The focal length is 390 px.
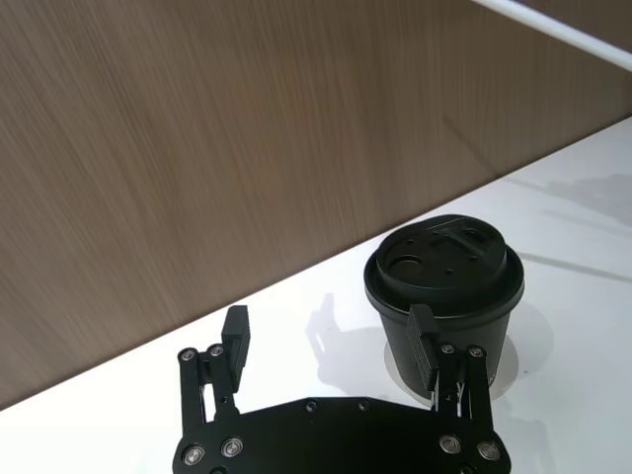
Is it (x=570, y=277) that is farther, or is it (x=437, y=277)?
(x=570, y=277)

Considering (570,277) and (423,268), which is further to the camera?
(570,277)

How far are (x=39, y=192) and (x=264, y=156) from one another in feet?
0.590

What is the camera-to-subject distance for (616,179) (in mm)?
462

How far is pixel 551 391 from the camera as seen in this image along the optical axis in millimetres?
247

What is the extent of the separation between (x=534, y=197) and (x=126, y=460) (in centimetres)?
48.1

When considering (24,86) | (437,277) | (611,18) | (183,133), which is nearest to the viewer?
(437,277)

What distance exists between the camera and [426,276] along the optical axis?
8.06 inches

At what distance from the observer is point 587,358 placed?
0.862ft

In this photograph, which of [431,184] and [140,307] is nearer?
[140,307]

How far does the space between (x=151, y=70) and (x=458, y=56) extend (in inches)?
12.12

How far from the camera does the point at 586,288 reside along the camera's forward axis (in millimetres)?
318

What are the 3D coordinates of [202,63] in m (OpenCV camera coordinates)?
(-0.088, -0.138, 0.305)

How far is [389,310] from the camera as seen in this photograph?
203 millimetres

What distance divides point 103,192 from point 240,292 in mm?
163

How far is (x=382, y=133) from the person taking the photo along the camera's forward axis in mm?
407

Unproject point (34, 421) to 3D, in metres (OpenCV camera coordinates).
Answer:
(-0.234, 0.152, 0.320)

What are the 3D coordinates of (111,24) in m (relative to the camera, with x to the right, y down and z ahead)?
(-0.143, -0.150, 0.269)

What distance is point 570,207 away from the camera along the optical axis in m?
0.426

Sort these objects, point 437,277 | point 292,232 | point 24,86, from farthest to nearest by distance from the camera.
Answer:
point 292,232, point 24,86, point 437,277

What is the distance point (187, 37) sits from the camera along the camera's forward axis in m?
0.292

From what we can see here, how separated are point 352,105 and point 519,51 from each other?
229 mm

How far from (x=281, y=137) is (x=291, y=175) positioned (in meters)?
0.038
